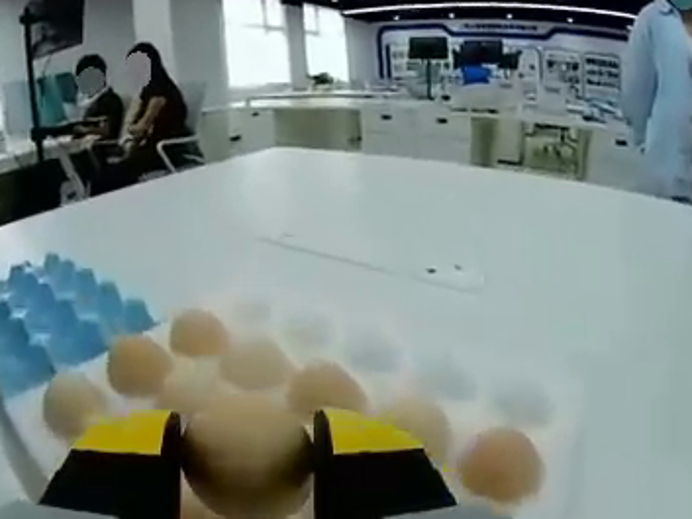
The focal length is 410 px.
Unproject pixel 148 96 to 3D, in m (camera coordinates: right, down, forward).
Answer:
(-1.087, -0.921, 2.002)

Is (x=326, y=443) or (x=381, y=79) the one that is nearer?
(x=326, y=443)

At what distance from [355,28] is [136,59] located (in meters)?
4.77

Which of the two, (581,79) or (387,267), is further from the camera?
(581,79)

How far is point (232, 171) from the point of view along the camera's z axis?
3.123ft

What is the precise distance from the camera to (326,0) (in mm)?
5646

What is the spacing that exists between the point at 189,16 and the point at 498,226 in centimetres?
437.9

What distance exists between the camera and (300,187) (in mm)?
805

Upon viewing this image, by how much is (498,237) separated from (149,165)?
6.752 feet

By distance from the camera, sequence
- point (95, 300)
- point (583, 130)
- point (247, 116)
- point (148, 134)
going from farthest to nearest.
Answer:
point (247, 116), point (583, 130), point (148, 134), point (95, 300)

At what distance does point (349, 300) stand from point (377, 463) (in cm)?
31.6

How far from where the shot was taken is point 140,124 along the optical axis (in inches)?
79.70

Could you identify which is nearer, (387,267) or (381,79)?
(387,267)

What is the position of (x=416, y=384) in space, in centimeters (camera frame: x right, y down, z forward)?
(4.6, 7.6, 24.5)

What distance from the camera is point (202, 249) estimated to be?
19.92 inches

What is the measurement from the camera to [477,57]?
489.2 centimetres

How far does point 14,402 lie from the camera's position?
18.6 centimetres

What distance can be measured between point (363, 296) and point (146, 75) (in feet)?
7.21

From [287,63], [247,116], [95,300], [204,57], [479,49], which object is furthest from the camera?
[287,63]

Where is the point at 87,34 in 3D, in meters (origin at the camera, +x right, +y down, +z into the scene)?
(-2.988, -2.732, 3.701)

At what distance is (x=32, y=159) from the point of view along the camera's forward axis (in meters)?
1.66

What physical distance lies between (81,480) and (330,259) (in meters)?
0.43

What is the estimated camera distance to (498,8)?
5601 millimetres
